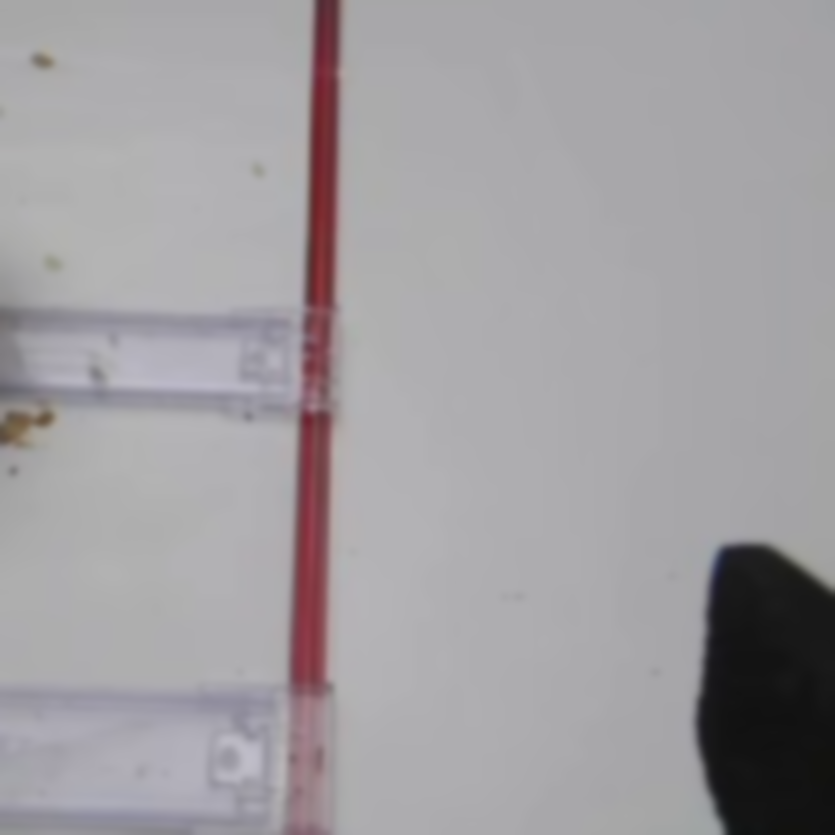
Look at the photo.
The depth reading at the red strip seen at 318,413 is 40 centimetres.
